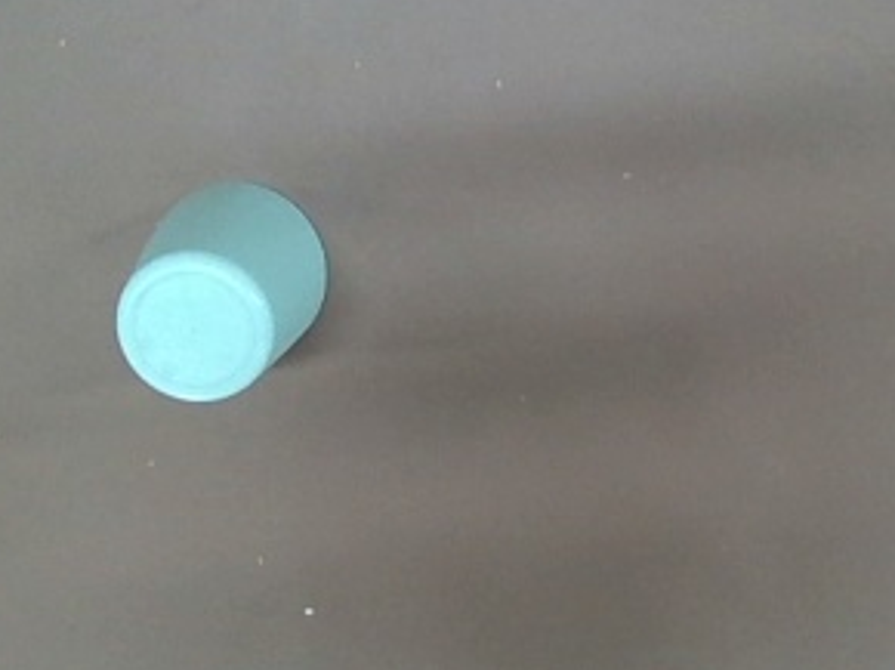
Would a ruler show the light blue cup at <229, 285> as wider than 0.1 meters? no
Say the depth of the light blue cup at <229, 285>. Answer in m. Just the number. 0.418
